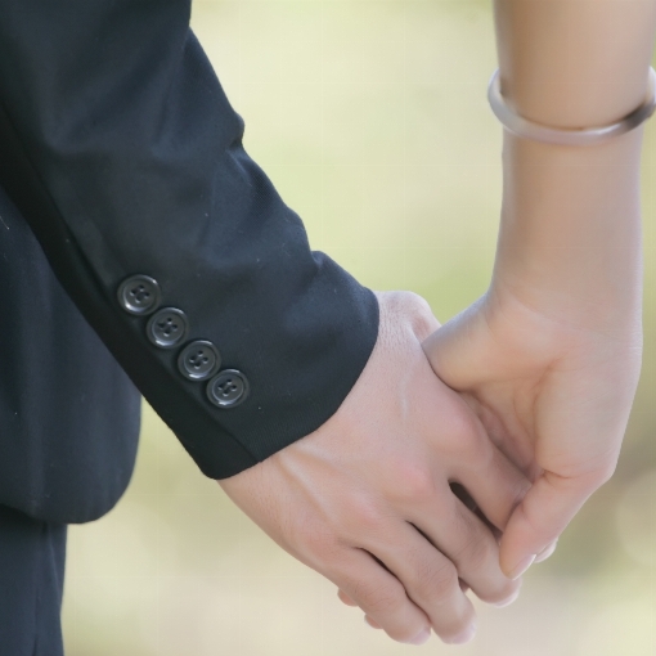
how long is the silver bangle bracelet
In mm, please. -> 61 mm
